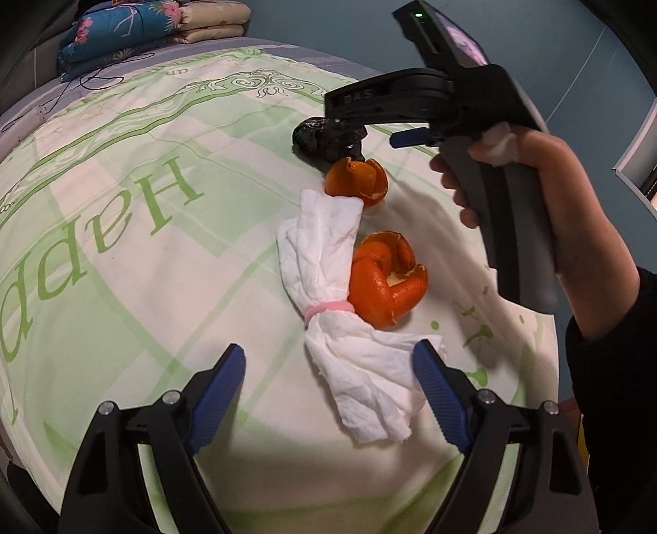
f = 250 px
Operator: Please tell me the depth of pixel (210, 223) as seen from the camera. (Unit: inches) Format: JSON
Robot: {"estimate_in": 6.3}
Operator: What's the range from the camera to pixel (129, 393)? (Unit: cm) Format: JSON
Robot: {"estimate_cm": 8.8}
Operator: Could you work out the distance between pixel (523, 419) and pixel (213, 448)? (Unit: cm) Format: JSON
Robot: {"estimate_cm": 12.9}
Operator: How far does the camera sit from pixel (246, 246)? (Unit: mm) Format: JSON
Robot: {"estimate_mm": 157}
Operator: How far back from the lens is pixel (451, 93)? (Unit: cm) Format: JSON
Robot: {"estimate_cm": 9.0}
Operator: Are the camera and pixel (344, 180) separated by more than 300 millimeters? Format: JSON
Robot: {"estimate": false}
